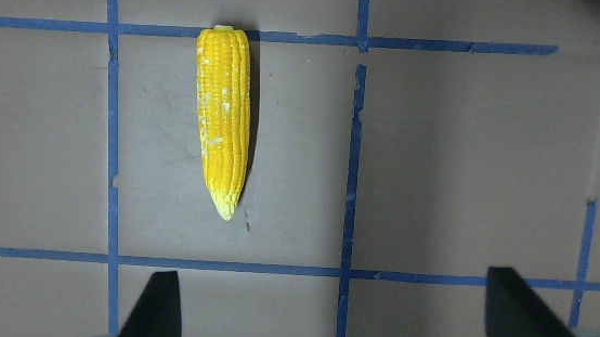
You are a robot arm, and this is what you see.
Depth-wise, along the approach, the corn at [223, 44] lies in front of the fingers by 30.0 cm.
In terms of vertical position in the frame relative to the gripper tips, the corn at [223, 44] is further up.
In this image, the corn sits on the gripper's left.
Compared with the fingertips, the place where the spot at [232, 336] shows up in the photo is lower.
